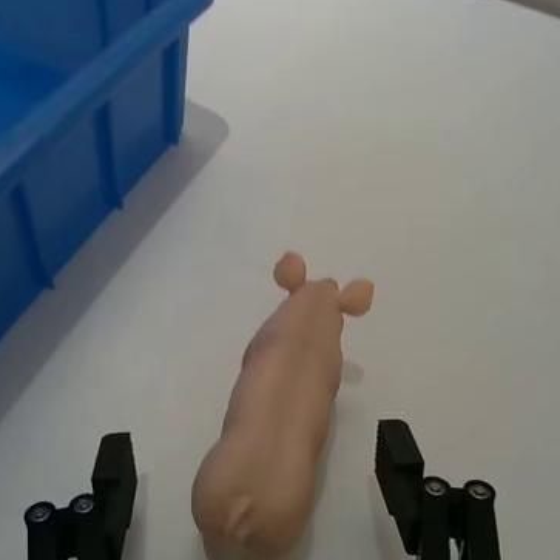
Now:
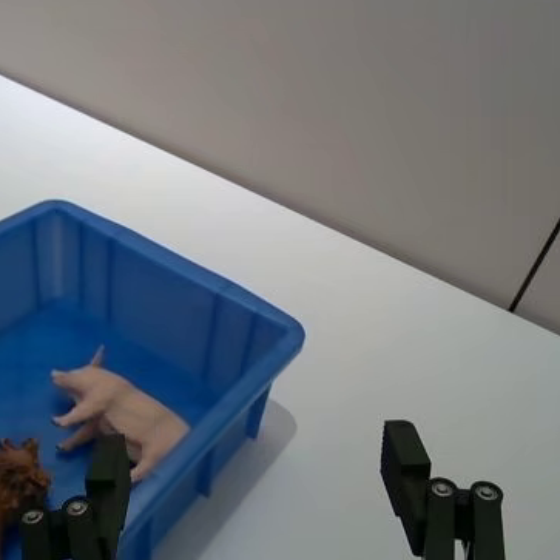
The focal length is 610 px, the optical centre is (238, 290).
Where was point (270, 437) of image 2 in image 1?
[196, 144]
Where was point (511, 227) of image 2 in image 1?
out of view
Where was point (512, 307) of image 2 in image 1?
out of view
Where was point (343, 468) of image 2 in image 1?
[287, 166]
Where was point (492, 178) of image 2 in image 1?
out of view
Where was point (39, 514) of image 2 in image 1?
on the gripper
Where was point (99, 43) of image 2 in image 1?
out of view
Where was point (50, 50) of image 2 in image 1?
out of view
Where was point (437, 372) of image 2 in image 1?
[397, 61]
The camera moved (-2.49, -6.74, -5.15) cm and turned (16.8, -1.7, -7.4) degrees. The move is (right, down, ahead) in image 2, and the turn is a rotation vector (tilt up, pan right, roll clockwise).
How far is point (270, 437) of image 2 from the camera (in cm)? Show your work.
In image 1: (196, 144)
Lens distortion: small
Corrected for the turn = (196, 144) rotated by (-16.8, 1.7, 7.4) degrees = (222, 322)
Parallax in y = 322 − 437 = -115 px
Pixels from centre = 322 − 290 = 32 px
Depth = (focal length × move down − pixels from centre × move ahead) ÷ parallax = (610 × (-6.74) − 32 × (-5.15)) ÷ (-115) = (-4111.4 − (-164.8)) ÷ (-115) = -3946.6 ÷ (-115) = 34.3 cm
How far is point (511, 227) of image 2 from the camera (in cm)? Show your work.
In image 1: out of view, so can't triangulate
Depth by eye ≈ 45.8 cm
